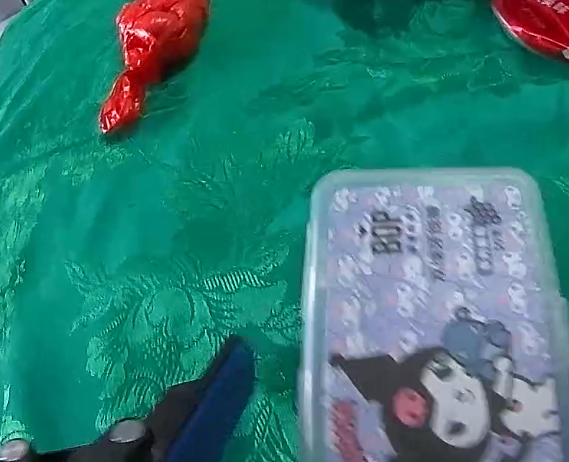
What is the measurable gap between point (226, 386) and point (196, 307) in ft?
0.166

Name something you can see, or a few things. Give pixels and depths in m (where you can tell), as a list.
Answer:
- clear plastic box [441, 361]
- green patterned cloth [60, 210]: 0.188 m
- twisted red plastic bag [157, 34]: 0.205 m

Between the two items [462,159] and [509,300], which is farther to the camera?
[462,159]

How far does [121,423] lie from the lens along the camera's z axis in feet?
0.257

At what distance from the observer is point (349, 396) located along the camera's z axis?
3.54 inches

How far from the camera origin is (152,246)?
0.161 meters

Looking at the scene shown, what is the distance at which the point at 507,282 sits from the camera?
0.090 meters

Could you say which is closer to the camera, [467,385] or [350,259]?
[467,385]

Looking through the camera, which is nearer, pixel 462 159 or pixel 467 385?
pixel 467 385

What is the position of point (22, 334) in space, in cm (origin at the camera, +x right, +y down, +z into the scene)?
(-11.2, 4.1, 15.8)

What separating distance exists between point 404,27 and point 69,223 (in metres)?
0.184

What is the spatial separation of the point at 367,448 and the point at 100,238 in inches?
5.27

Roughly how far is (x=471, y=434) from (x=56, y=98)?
0.912 ft

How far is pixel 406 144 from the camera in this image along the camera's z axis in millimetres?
157

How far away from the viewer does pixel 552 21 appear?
0.150m

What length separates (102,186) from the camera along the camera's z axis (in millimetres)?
187

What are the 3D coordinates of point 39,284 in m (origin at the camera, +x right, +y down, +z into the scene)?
(-0.107, 0.022, 0.169)

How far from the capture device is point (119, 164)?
191 mm
